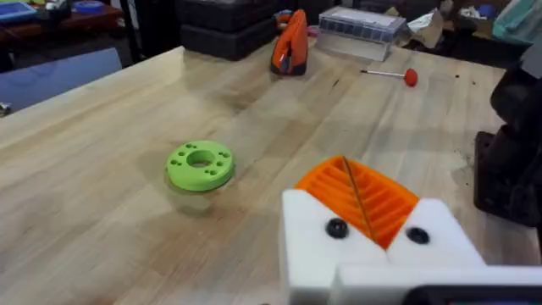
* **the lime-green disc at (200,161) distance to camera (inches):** 17.2
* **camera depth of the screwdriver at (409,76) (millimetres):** 681
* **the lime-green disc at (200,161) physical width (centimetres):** 8.8
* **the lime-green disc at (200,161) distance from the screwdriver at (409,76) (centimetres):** 50.9
